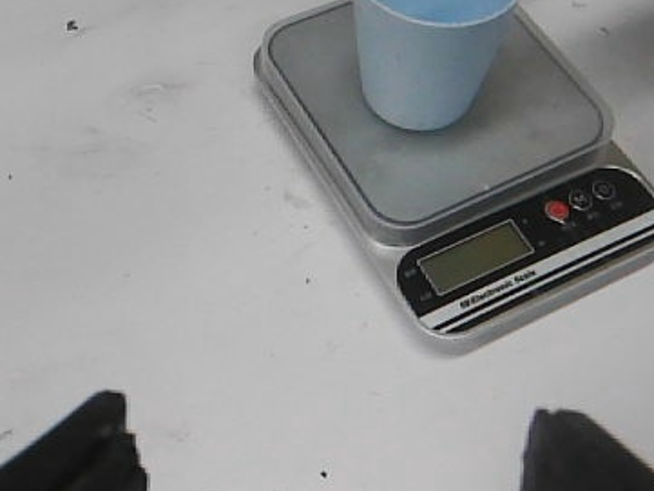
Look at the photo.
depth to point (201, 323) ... 420 mm
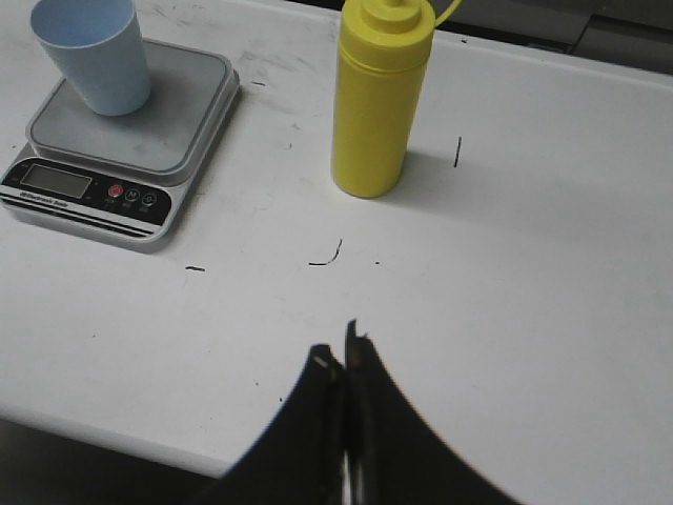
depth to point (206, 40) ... 555 mm
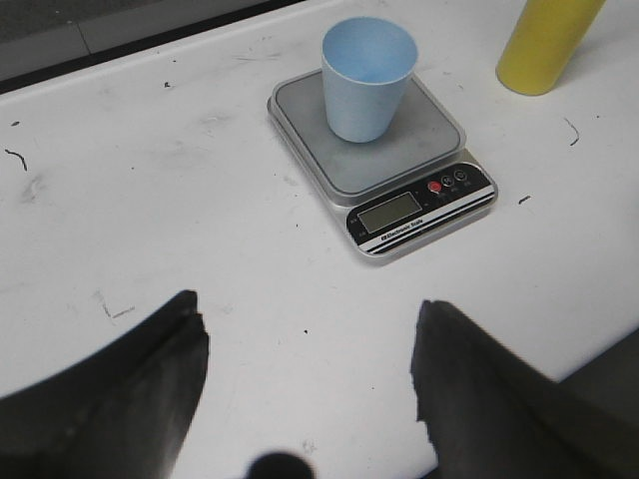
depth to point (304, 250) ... 421 mm
